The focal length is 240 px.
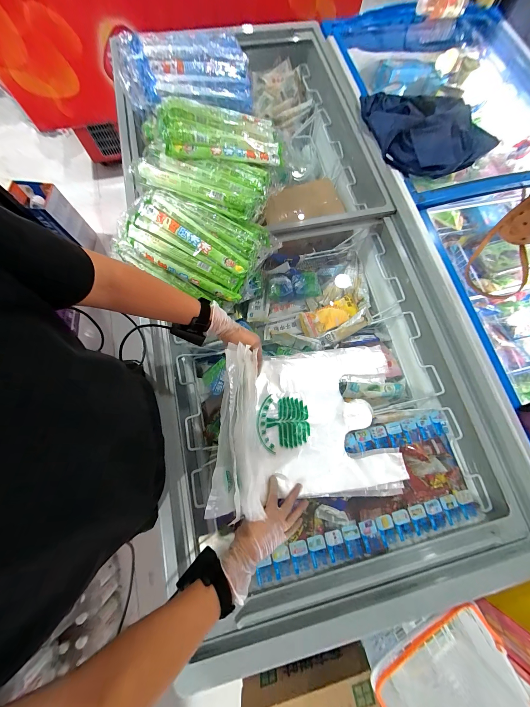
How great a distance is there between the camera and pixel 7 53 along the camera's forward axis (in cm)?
102.2

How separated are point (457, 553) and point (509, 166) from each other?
134.7cm

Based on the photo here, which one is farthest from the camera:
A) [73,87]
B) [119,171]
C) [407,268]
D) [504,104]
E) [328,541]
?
[119,171]

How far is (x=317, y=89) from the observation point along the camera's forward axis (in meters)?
0.920

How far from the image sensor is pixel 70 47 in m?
1.042

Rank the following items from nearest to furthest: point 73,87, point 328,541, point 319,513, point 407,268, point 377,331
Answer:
point 328,541 < point 319,513 < point 407,268 < point 377,331 < point 73,87

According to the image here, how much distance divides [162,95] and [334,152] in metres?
0.576

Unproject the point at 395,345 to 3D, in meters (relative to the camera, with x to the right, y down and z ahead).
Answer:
(0.417, -0.027, 0.764)

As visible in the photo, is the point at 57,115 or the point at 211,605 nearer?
the point at 211,605

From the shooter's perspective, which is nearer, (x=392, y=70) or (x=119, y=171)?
(x=392, y=70)

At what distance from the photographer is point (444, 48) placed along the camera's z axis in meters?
1.075

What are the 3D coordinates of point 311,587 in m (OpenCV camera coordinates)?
(0.092, 0.461, 0.472)

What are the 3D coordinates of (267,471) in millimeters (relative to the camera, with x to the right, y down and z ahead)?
(5, 253, 511)

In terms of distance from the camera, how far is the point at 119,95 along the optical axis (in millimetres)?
720

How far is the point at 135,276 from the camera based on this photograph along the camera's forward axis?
1.169ft

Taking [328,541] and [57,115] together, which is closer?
[328,541]

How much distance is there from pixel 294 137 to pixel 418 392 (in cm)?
107.4

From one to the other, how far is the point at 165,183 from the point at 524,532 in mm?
1085

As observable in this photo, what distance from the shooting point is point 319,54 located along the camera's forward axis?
877 millimetres

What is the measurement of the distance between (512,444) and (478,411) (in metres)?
0.087

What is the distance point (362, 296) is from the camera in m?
0.777

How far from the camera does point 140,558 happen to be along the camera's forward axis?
1227 millimetres

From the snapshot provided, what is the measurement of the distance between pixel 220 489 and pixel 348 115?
1186 millimetres
